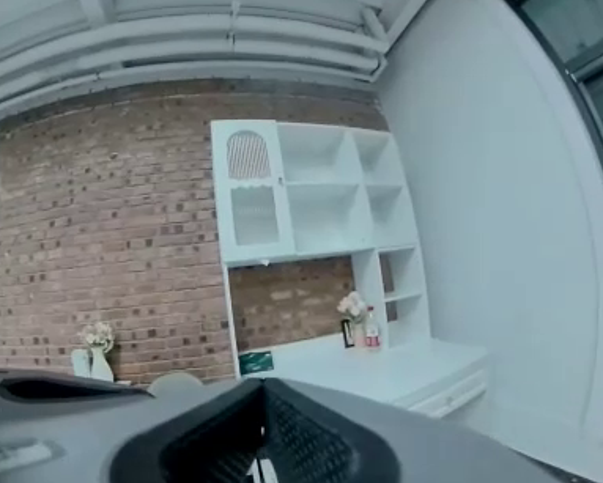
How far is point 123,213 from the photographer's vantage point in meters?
1.040

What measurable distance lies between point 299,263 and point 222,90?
124.3 cm

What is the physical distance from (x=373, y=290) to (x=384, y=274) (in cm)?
32.3

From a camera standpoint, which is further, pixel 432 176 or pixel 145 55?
pixel 432 176

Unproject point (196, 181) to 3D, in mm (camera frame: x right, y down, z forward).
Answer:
(-577, -341, 1210)

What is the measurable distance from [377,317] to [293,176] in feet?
2.851

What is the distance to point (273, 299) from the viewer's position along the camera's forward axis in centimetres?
124.0

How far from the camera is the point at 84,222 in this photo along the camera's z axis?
3.114ft

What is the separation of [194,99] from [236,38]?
462 mm

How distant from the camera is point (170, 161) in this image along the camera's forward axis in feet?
3.866

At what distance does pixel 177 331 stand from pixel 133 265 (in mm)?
416

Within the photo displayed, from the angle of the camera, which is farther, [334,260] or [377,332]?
[334,260]

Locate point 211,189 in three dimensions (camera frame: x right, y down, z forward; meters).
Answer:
(-0.491, -0.295, 1.233)

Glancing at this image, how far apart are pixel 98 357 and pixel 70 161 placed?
1.134 meters

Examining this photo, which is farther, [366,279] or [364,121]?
[364,121]

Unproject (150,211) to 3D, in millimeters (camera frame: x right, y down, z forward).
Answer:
(-797, -170, 1095)

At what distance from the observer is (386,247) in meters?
1.170

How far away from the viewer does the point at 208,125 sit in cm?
129.5

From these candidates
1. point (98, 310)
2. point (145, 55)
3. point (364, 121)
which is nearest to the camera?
point (98, 310)

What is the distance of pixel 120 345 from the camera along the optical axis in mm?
915

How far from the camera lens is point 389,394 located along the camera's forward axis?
2.205 feet

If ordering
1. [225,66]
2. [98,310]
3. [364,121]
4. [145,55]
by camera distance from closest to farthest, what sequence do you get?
[98,310], [145,55], [225,66], [364,121]

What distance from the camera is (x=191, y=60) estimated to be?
116.9 cm
